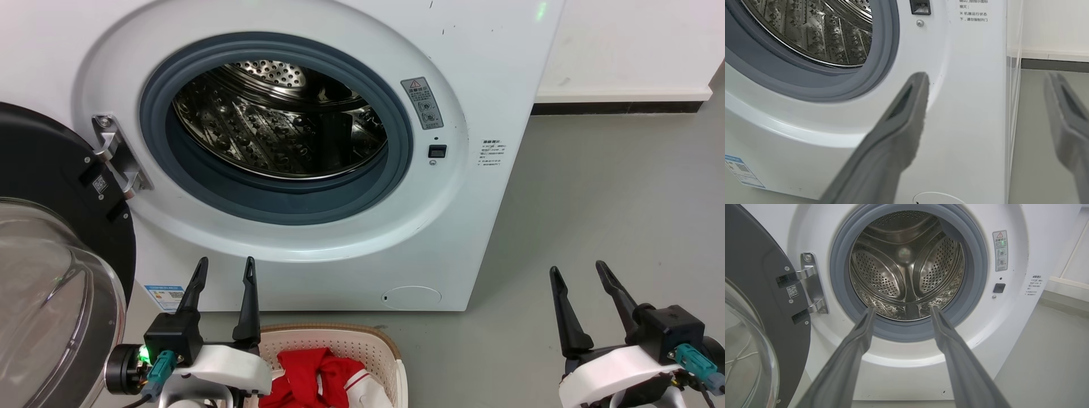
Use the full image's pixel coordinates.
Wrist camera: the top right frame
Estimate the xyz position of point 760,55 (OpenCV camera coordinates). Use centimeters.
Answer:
(-23.6, -7.9, 54.0)

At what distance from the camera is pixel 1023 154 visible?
713 mm

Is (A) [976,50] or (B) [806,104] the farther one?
(B) [806,104]

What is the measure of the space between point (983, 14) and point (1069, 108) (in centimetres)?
21.8

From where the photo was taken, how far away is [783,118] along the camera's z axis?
577 millimetres

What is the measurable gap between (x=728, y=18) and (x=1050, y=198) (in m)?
0.692

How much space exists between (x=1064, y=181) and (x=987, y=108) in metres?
0.408

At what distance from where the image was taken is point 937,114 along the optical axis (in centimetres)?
40.4

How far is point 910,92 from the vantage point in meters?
0.098

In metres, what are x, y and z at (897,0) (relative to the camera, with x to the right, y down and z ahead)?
(-0.011, -0.116, 0.334)

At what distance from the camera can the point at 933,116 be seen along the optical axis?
408mm

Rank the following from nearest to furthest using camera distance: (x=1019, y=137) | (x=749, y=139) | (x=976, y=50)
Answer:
(x=976, y=50) → (x=749, y=139) → (x=1019, y=137)

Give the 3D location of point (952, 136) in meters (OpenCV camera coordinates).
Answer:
(0.065, 0.049, 0.423)

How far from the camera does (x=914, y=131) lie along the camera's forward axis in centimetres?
9.1

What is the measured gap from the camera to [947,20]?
0.303 m

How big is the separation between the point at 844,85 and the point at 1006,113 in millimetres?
238

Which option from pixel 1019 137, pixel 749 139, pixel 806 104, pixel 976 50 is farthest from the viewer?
pixel 1019 137

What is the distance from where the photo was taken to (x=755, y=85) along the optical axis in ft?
1.784

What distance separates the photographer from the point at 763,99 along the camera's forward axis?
56.2 cm

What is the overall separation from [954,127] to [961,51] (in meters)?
0.128

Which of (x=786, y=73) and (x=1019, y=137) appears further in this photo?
(x=1019, y=137)

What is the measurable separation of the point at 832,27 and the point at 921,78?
2.443ft

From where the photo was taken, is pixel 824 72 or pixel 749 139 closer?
pixel 824 72
